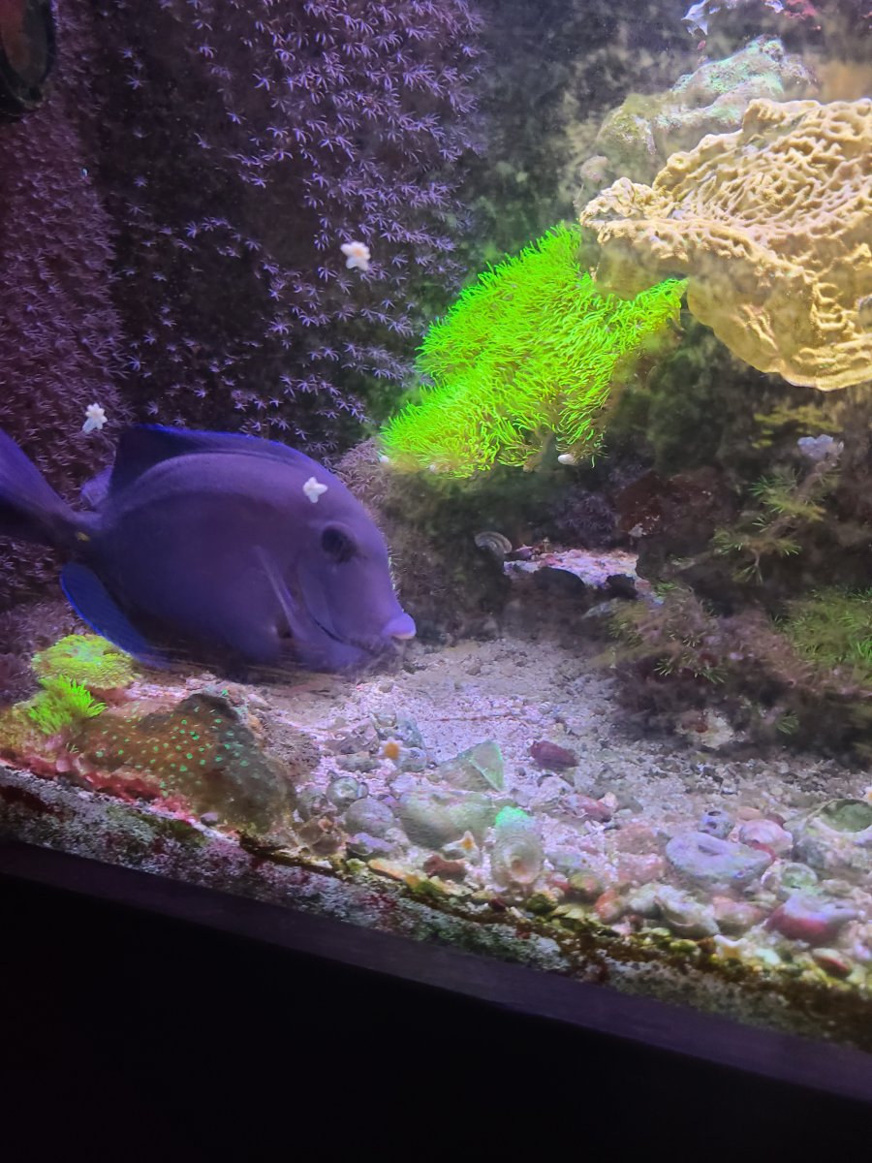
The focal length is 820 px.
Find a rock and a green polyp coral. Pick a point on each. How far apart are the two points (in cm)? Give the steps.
Rock: pixel (715, 860), depth: about 27.7 cm
Green polyp coral: pixel (525, 362), depth: about 44.3 cm
Difference across the image: about 21.6 cm
Depth difference = 44.3 - 27.7 = 16.6 cm
Distance = sqrt(difference across the image^2 + depth difference^2) = sqrt(21.6^2 + 16.6^2) = 27.2 cm
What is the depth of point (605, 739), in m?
0.398
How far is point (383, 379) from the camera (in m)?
0.440
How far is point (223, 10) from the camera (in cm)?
38.0
